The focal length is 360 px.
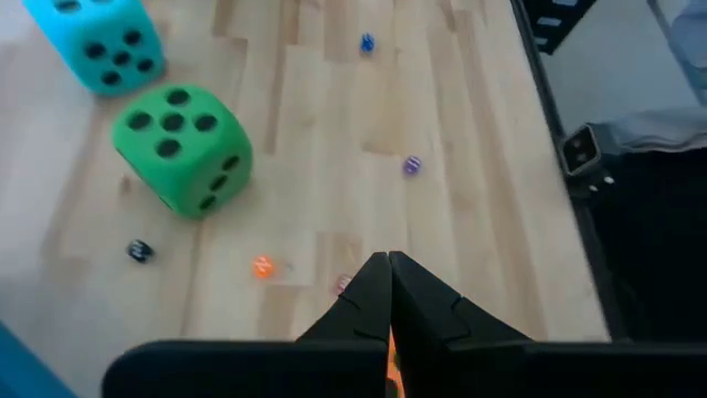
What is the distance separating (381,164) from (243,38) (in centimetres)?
22.4

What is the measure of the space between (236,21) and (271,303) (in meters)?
0.335

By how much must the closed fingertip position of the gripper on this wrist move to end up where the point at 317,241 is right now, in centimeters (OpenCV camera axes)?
(-4.5, 1.7, 21.4)

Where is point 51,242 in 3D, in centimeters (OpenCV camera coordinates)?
(-24.9, 3.3, 28.8)

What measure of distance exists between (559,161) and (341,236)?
0.267 m

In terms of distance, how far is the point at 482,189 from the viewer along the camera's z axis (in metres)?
0.375

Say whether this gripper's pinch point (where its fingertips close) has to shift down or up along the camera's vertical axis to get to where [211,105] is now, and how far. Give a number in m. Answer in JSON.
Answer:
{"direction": "up", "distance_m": 0.093}

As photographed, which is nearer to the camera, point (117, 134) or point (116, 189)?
point (117, 134)

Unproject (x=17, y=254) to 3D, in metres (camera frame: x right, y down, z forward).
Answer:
(-0.269, 0.042, 0.280)

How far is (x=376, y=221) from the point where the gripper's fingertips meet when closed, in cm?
23.2

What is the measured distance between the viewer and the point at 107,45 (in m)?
0.311

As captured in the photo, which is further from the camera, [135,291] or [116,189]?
[116,189]

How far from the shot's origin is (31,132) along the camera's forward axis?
1.068ft

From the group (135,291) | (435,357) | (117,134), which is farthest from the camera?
(135,291)

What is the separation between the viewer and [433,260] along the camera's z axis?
333mm

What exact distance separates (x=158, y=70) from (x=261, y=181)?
6.47 inches

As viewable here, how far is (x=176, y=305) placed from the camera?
0.283 m

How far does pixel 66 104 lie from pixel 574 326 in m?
0.526

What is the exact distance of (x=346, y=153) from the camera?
0.368m

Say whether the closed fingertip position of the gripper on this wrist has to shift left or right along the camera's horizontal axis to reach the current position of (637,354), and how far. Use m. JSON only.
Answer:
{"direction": "right", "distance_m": 0.018}

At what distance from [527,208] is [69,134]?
0.455m

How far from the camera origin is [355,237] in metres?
0.331

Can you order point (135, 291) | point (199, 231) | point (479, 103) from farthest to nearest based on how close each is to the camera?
point (479, 103) > point (199, 231) > point (135, 291)

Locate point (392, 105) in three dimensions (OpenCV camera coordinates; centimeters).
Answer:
(4.1, -10.9, 40.6)

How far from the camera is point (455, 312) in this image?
68 millimetres

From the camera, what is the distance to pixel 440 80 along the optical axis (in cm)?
43.5

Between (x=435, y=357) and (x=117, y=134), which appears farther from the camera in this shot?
(x=117, y=134)
